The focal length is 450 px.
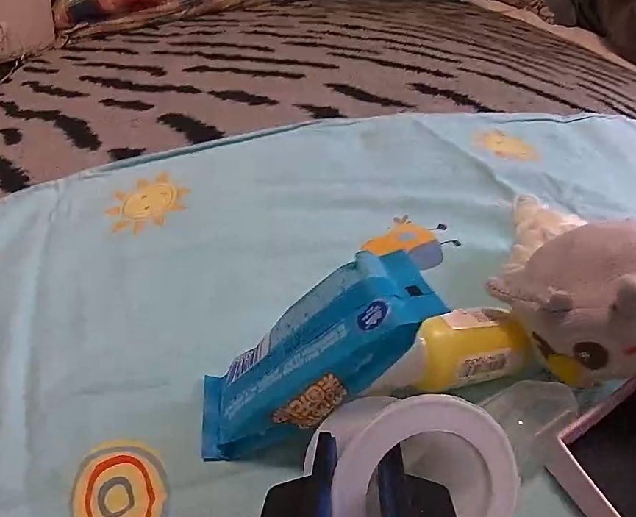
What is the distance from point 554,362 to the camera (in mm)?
143

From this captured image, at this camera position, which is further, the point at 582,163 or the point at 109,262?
the point at 582,163

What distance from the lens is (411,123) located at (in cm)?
38.6

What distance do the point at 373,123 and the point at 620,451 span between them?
32.8 centimetres

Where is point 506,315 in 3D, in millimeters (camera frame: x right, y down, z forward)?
(75, 21, 169)

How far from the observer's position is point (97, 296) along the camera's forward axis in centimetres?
23.0

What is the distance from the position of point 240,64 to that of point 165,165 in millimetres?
344

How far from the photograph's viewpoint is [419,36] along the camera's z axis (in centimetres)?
76.7

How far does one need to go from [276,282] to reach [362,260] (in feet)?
0.304

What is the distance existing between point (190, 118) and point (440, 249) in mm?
315

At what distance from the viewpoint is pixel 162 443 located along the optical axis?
15.9cm

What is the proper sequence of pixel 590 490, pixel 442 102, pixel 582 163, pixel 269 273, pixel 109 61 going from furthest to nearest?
pixel 109 61 → pixel 442 102 → pixel 582 163 → pixel 269 273 → pixel 590 490

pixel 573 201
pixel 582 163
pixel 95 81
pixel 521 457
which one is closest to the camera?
pixel 521 457

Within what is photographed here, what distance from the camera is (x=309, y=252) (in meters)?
0.249

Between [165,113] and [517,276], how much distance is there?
434 mm

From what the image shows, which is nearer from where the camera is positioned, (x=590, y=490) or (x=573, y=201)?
(x=590, y=490)

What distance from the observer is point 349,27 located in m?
0.817

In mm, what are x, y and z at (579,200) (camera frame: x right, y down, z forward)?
(187, -49, 288)

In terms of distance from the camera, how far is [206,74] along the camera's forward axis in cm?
60.0

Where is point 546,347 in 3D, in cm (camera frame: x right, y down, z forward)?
(8.1, 3.0, 14.4)

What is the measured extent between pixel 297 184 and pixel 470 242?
0.406ft

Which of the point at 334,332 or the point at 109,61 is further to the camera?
the point at 109,61

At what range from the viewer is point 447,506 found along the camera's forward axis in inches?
3.06
